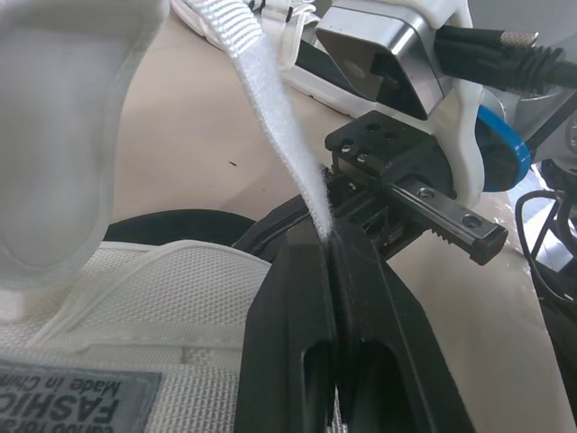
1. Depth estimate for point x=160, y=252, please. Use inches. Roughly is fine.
About 4 inches
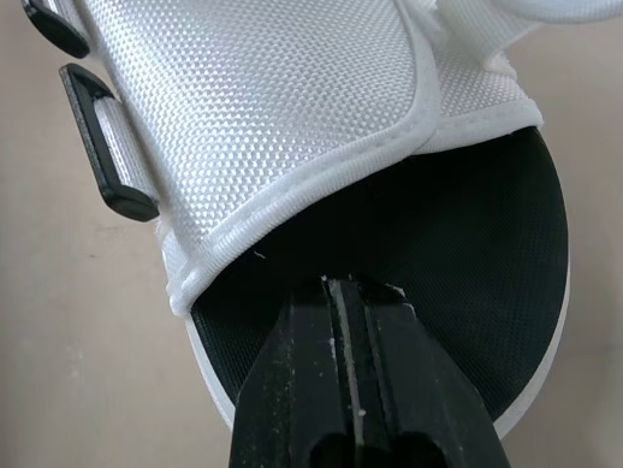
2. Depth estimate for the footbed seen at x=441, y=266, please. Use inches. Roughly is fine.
About 4 inches
